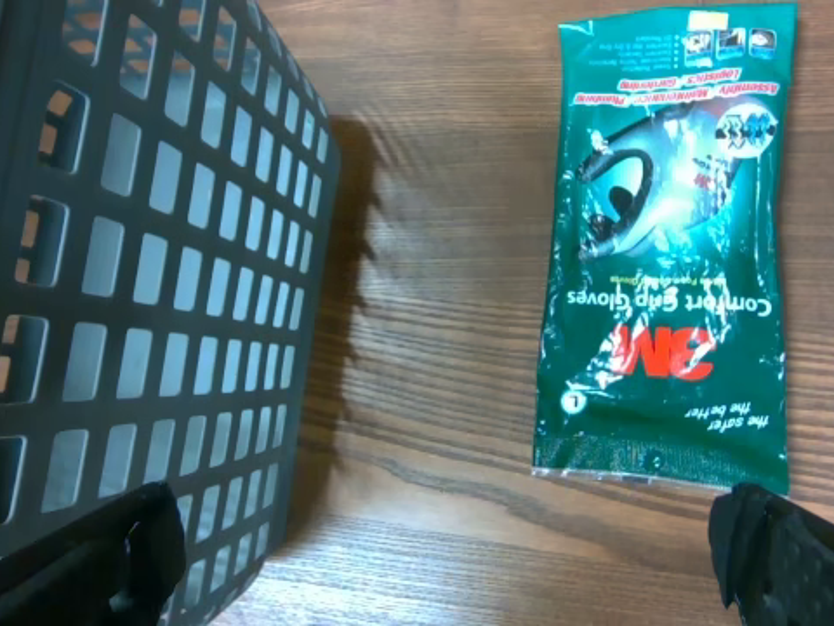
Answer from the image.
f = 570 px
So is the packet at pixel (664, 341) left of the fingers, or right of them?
Right, judging by the image.
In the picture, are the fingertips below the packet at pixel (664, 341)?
Yes.
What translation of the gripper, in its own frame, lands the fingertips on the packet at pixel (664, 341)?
You'd move 12.4 cm right, 8.8 cm down and 22.1 cm forward.
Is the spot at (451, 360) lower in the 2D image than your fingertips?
No.
